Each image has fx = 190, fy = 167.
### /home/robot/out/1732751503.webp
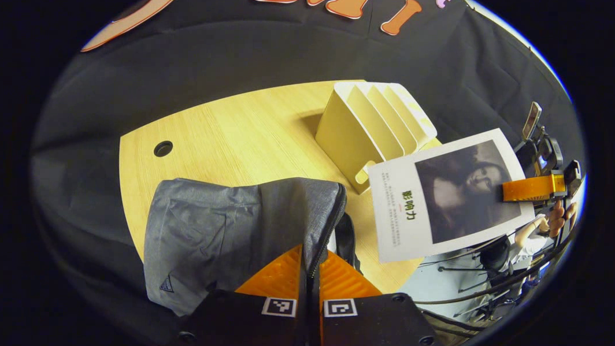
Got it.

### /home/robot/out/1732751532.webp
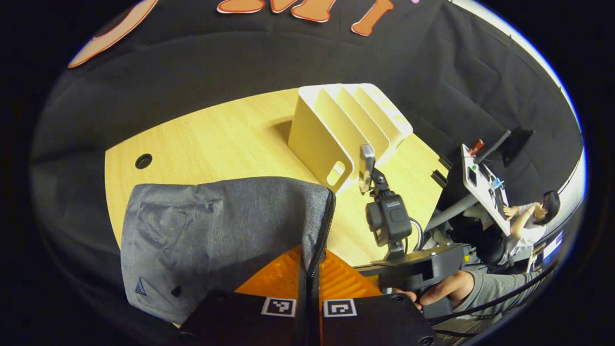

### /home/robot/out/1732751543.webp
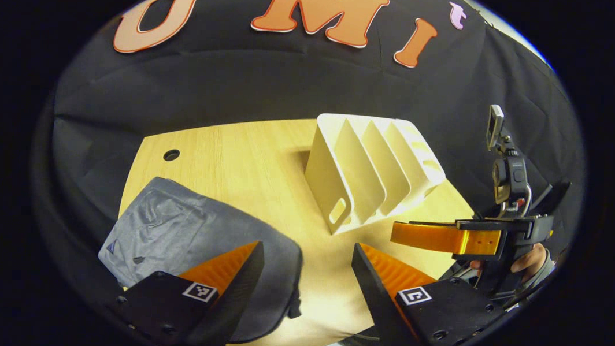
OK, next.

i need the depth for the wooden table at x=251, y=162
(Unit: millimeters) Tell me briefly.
It's about 533 millimeters away.
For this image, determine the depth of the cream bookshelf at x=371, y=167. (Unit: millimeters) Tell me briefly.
Around 380 millimeters.
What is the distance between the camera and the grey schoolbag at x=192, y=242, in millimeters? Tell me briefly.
Its depth is about 297 millimeters.
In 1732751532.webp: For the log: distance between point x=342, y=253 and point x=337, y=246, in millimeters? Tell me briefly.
The distance is about 24 millimeters.
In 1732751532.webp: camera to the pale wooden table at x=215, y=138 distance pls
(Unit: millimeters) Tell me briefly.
The pale wooden table at x=215, y=138 sits about 498 millimeters away.
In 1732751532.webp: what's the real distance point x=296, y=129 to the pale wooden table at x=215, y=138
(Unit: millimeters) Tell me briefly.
They're about 246 millimeters apart.
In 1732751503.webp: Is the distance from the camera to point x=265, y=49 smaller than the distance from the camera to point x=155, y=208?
no
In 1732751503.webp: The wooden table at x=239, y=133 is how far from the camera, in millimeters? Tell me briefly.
Approximately 488 millimeters.
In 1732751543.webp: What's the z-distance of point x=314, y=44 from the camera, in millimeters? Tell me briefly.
Maybe 446 millimeters.
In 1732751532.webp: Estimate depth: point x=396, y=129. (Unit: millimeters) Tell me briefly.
Approximately 528 millimeters.
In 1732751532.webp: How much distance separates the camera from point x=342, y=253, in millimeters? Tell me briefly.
Somewhere near 386 millimeters.
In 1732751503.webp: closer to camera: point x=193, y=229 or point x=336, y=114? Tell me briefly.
Point x=193, y=229 is closest.
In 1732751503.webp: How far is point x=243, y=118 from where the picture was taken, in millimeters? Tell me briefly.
Maybe 527 millimeters.
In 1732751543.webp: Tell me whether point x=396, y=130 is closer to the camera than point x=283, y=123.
yes
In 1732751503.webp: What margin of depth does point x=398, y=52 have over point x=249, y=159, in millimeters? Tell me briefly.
Just about 236 millimeters.
